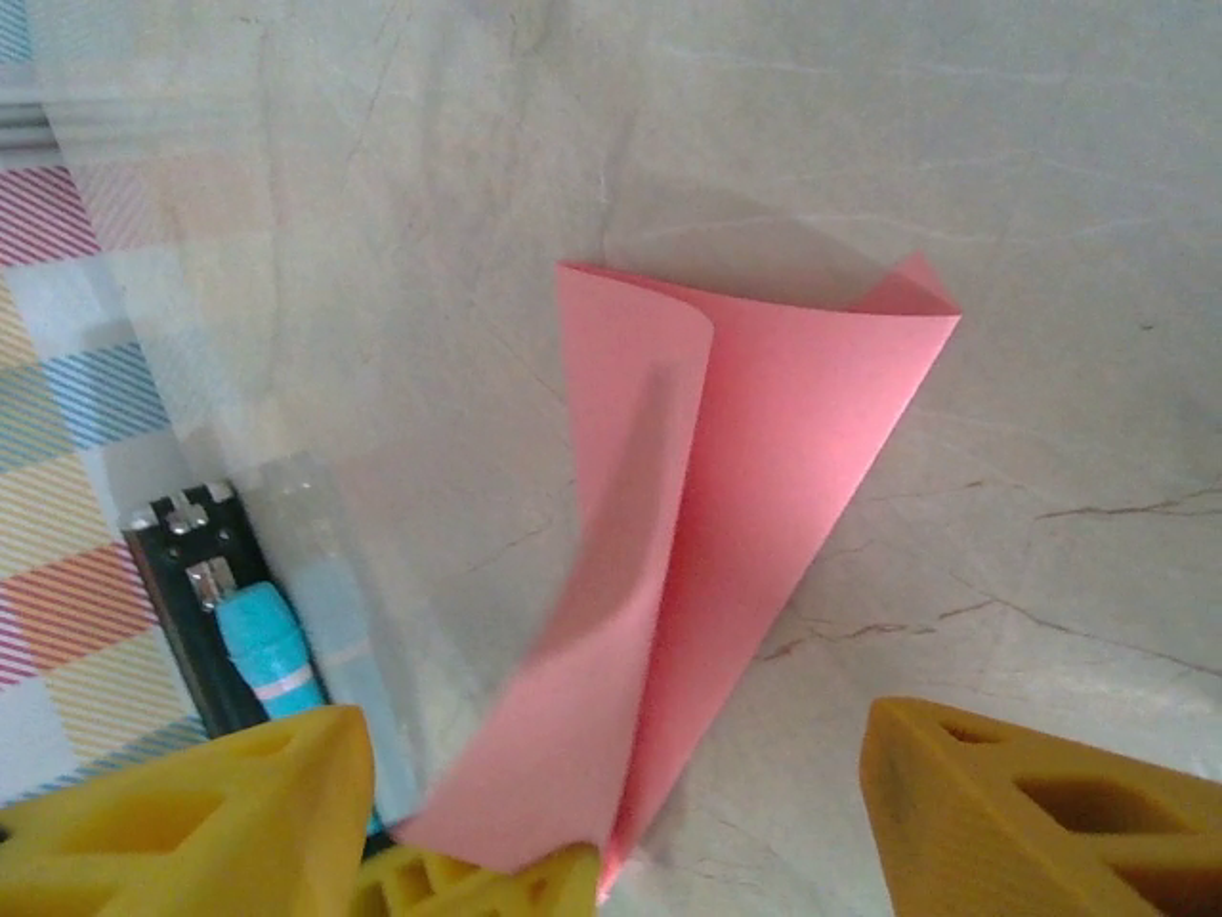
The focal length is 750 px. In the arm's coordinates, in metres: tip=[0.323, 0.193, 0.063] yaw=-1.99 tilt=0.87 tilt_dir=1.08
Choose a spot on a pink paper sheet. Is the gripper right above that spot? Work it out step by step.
Pink paper sheet: pixel (732, 419)
Going straight down, the gripper lands at: (857, 588)
Error right in the image ≈ -0.024 m
Error up in the image ≈ 0.024 m
Image right, in the arm's axes = (cos(yaw), sin(yaw)) = (cos(-1.99), sin(-1.99)) = (-0.407, -0.913)
Image up, in the arm's axes = (-sin(yaw), cos(yaw)) = (0.913, -0.407)
Move = error right * image right + error up * image up = -0.024 * (-0.407, -0.913) + 0.024 * (0.913, -0.407) = (0.032, 0.012) m
New position = tip + move = (0.323, 0.193) + (0.032, 0.012) = (0.355, 0.205) m
Distance to move = sqrt(0.032^2 + 0.012^2) = 0.034 m
Lined up (within 0.02 m)? 0.034 >= 0.02, so no
